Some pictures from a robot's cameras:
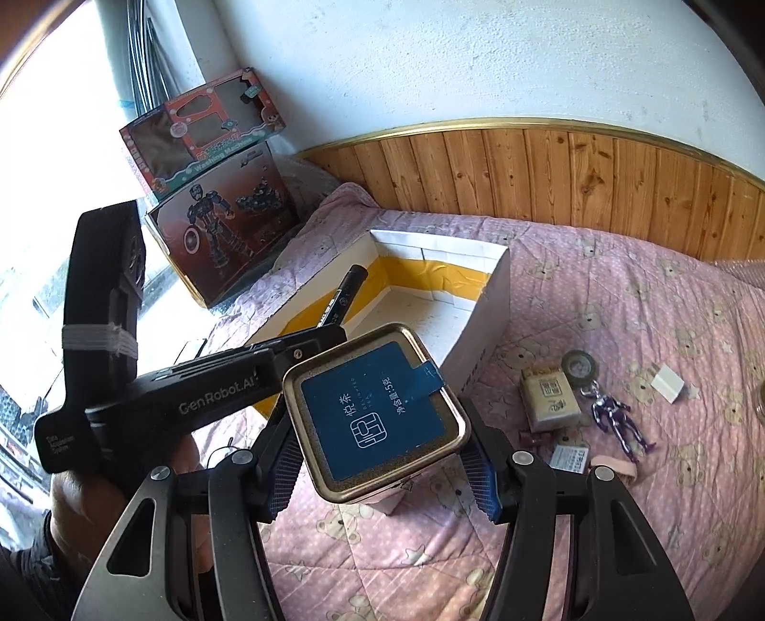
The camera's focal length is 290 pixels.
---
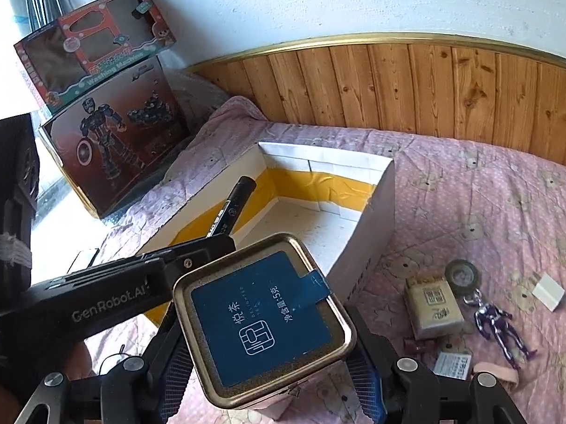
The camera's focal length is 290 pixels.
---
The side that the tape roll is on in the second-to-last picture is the right.
